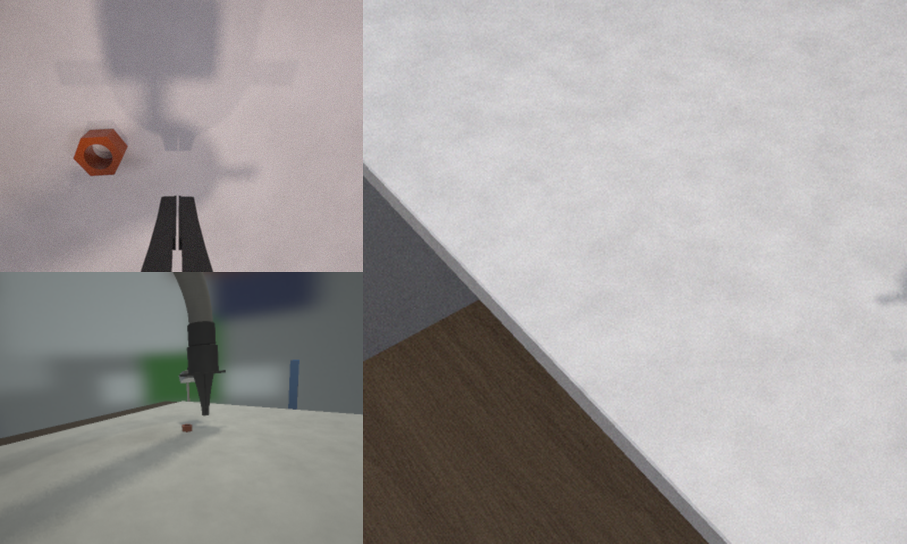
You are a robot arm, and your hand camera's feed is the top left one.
Between the spot at [254, 76] and the spot at [150, 235], the one closer to the camera is the spot at [254, 76].
The z-distance from the camera to the nut near [93, 159] is 13 centimeters.
The distance from the spot at [47, 95] to the nut near [93, 159] is 5 centimeters.
The picture puts the spot at [266, 56] at a depth of 11 centimeters.
Along the camera's viewing axis, the spot at [47, 95] is 12 centimeters out.
The estimated depth of the spot at [71, 132] from the camera is 12 centimeters.
